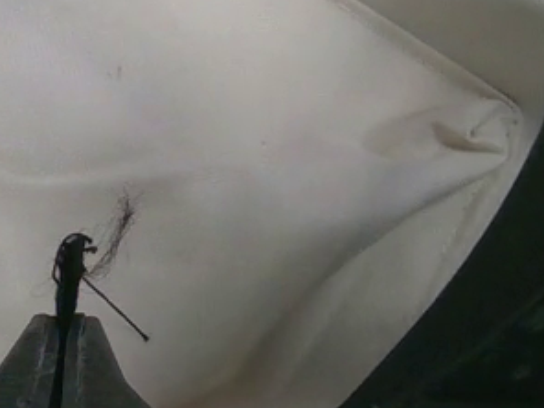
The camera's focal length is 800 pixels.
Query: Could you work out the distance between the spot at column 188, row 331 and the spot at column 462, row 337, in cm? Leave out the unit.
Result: 9.7
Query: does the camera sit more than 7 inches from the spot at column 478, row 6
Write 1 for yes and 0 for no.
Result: 1
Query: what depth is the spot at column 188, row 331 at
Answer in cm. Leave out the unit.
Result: 22.6
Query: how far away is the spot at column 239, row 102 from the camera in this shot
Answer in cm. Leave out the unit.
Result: 23.8
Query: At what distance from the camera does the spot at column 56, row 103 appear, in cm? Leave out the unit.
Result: 22.3
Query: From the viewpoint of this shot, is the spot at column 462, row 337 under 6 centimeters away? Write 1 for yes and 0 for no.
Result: 0
